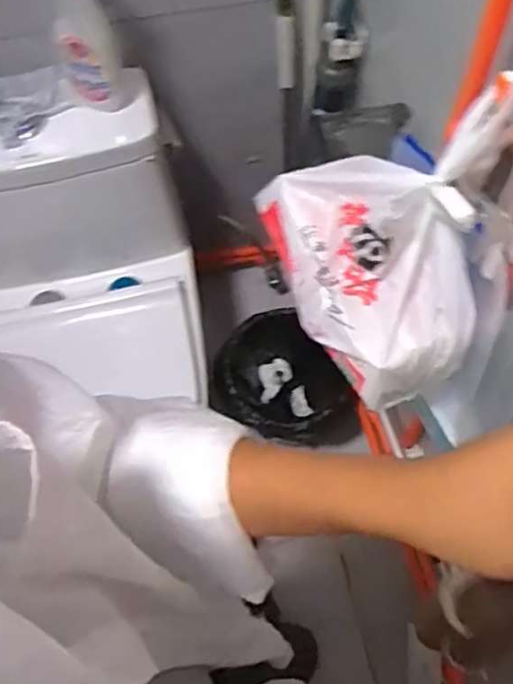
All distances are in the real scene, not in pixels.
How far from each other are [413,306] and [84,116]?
0.696 meters

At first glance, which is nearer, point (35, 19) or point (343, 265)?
point (343, 265)

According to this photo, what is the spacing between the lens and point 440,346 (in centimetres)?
58.0

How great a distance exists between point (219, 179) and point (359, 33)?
523 millimetres

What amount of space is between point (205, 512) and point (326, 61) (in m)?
0.799

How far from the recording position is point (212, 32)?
1.064 m

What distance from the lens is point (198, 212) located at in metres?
1.450

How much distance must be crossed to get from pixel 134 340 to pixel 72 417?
0.893m

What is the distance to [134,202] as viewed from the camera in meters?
1.390

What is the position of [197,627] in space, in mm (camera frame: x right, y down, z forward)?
(-31, 168, 398)

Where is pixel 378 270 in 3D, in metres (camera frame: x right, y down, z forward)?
(0.109, -0.063, 0.552)

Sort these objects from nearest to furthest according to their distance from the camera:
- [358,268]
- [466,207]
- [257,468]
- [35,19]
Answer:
[257,468]
[466,207]
[358,268]
[35,19]

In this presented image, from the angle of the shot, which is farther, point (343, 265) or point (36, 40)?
point (36, 40)

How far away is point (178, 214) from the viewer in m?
1.444

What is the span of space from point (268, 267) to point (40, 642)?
4.787ft

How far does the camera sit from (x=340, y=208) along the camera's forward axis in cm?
60.3

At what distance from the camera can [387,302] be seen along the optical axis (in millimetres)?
567

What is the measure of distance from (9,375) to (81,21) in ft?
2.273

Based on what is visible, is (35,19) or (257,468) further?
(35,19)

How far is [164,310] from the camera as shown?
1222 mm

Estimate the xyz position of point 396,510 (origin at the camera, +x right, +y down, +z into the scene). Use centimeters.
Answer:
(6.1, 7.0, 27.1)

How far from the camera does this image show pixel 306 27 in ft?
3.425

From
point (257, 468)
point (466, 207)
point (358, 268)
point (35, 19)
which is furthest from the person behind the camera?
point (35, 19)
